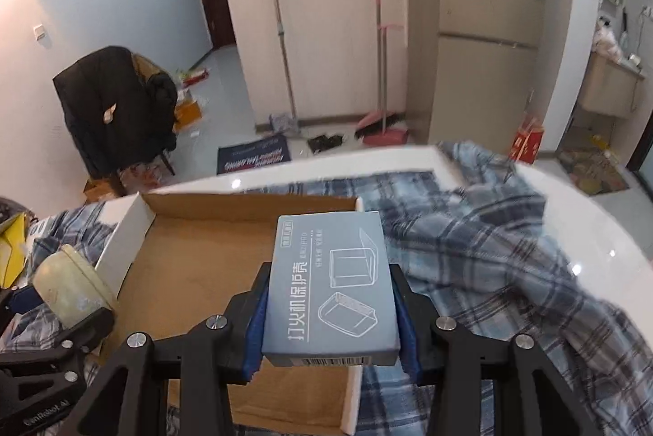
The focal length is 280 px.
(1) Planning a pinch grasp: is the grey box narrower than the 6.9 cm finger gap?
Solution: Yes.
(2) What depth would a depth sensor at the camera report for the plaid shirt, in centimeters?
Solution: 19.9 cm.
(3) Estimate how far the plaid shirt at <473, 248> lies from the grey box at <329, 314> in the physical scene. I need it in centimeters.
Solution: 16.0 cm.
